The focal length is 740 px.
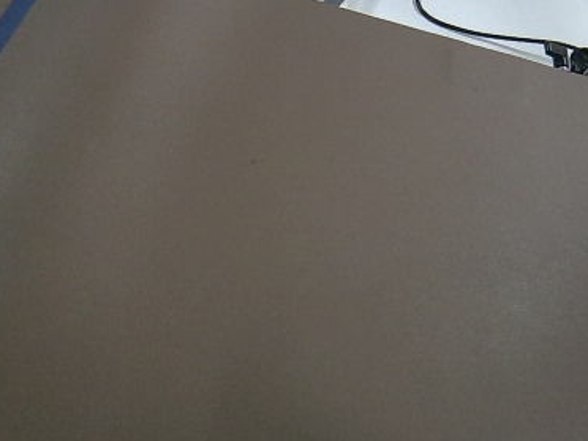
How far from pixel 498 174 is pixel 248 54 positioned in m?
0.128

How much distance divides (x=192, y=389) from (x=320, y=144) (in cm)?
12.3

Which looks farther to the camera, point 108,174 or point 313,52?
point 313,52

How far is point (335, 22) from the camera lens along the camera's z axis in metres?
0.370

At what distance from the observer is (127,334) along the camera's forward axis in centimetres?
25.8

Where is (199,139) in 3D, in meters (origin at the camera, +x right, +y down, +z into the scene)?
(-0.039, -0.034, 0.313)

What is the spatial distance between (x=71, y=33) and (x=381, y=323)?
19.0 cm

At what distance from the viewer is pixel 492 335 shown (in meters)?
0.277

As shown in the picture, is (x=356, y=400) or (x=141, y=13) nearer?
(x=356, y=400)

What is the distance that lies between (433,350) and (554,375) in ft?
0.156

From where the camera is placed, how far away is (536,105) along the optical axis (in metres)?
0.357

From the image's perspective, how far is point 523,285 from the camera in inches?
11.53

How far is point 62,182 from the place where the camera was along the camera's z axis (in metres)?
0.291

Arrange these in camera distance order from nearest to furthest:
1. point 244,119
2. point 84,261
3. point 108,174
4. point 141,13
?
point 84,261 → point 108,174 → point 244,119 → point 141,13

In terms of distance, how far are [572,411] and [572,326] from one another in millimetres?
36

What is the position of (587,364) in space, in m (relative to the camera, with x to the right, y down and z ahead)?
(0.113, 0.056, 0.276)

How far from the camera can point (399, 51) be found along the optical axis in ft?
1.199

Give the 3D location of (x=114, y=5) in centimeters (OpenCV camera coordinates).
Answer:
(-8.3, -10.0, 35.2)

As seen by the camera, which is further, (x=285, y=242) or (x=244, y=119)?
(x=244, y=119)

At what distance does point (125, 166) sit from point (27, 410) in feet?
0.335

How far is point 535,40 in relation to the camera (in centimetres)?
54.2

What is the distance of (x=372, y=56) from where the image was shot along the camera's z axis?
14.16 inches

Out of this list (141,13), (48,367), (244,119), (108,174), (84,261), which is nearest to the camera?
(48,367)
